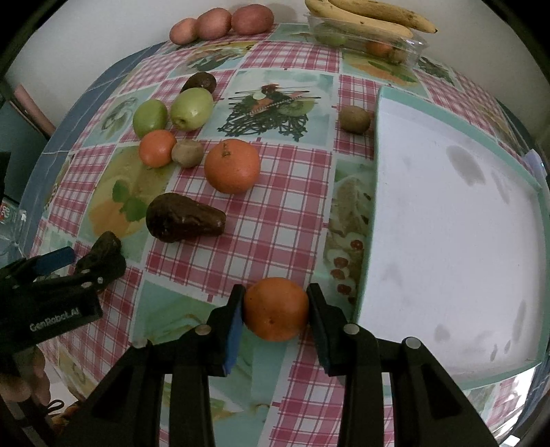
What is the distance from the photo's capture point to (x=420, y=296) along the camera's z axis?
0.379ft

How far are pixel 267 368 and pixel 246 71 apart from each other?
0.299 m

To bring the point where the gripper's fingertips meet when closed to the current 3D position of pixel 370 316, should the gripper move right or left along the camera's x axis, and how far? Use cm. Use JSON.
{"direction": "right", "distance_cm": 6.0}

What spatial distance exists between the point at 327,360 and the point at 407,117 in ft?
0.717

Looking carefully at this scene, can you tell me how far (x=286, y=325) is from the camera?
0.097 metres

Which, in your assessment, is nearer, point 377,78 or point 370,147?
point 370,147

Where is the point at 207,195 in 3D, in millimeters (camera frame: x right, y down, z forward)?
(-51, -31, 155)

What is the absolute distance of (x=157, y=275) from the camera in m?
0.139

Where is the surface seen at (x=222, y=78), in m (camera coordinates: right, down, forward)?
(-0.064, -0.195, 0.202)

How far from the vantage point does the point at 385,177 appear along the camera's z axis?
0.466 feet

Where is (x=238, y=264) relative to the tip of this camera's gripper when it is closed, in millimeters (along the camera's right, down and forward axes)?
(-25, -18, 8)

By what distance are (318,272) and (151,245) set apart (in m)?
0.127

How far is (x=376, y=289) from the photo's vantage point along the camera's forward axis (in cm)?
12.1

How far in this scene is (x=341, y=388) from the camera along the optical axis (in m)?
0.106

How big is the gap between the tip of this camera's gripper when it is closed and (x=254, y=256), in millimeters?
28

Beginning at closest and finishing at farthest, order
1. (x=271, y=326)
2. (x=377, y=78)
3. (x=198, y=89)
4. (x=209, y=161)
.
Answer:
(x=271, y=326), (x=209, y=161), (x=198, y=89), (x=377, y=78)

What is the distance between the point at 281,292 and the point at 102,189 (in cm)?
22.2

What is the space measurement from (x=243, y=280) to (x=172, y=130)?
17.2 centimetres

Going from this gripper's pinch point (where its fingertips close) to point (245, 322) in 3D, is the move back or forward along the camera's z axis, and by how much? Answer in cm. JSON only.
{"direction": "back", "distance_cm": 2.3}

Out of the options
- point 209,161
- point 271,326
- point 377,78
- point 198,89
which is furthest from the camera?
point 377,78

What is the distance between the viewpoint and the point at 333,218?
5.55 inches

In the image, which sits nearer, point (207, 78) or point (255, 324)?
point (255, 324)

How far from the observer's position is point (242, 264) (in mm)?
137

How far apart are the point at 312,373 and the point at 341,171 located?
144 mm

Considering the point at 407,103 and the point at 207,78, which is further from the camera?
the point at 207,78

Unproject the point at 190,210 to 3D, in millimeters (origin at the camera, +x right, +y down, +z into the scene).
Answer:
(-52, -16, 125)

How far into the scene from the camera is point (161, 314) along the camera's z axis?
0.129 meters
